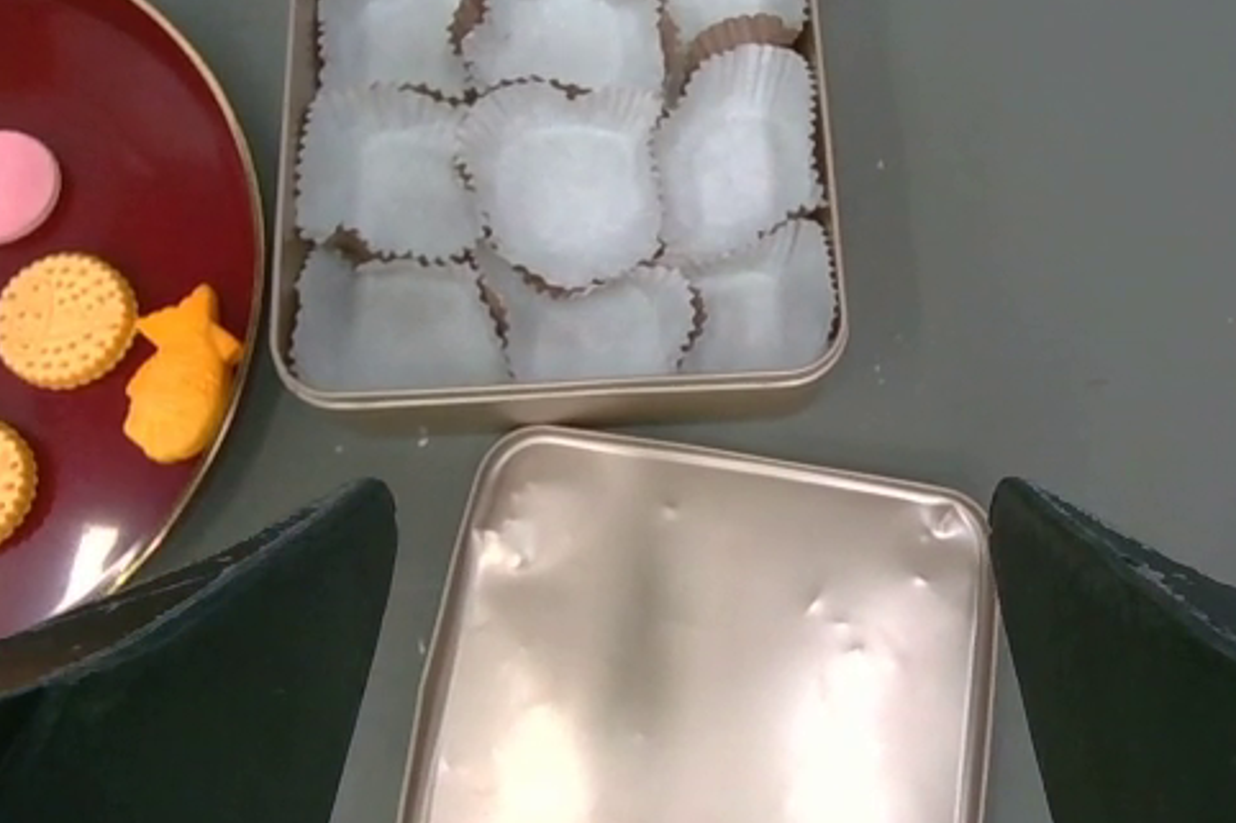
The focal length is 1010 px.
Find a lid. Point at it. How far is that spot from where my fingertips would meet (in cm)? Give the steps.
Where the fingertips would meet: at (690, 504), depth ≈ 14.9 cm
Lid: at (691, 744), depth ≈ 34.1 cm
Ahead = object depth − fingertip depth = 34.1 − 14.9 = 19.2 cm
Right of the fingertips ≈ -0.5 cm
Down from the fingertips ≈ 10.8 cm
Total distance = √(ahead² + right² + down²) = √(19.2² + (-0.5)² + 10.8²) = 22.0 cm
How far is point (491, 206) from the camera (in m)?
0.364
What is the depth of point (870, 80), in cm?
41.0
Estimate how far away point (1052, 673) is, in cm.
12.3
